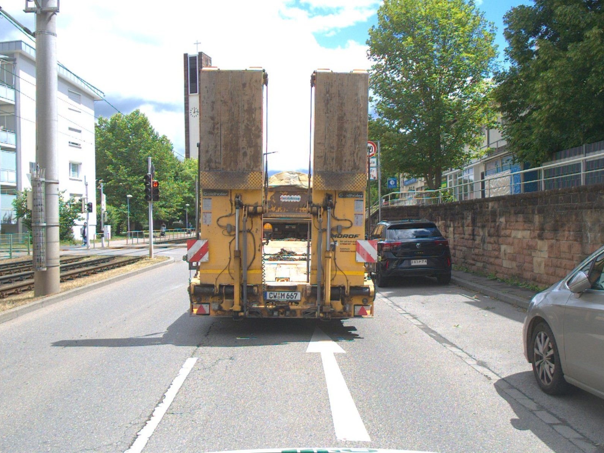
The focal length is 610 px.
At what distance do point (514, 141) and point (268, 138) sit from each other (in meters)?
13.5

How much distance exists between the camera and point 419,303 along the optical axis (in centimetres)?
1166

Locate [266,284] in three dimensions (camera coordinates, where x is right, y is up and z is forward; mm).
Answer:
(-486, -746, 8302)

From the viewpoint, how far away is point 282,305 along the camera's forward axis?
836 cm

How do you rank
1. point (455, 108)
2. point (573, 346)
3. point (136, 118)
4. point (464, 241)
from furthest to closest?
point (136, 118) → point (455, 108) → point (464, 241) → point (573, 346)

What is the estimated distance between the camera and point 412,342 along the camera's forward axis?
789 cm

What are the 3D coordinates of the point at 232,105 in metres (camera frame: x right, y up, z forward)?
(-0.93, 1.54, 8.08)

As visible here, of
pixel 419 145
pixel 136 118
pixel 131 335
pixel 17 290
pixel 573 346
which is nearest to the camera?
pixel 573 346

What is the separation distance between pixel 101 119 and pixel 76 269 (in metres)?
46.6

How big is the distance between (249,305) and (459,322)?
3.35 meters

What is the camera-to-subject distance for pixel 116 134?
2607 inches

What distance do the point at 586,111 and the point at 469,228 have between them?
399cm

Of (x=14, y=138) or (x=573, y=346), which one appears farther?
(x=14, y=138)

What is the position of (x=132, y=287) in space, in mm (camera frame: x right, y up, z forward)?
(-4005, -1376, 14406)

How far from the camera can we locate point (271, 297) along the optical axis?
333 inches

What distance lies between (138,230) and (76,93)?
930 inches

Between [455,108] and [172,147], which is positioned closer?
[455,108]

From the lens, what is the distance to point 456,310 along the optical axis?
1059cm

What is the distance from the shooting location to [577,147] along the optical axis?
16814 mm

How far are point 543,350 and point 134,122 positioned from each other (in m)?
63.8

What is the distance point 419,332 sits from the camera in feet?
28.6

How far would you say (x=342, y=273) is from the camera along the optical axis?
8.27 meters

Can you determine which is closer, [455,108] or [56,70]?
[56,70]
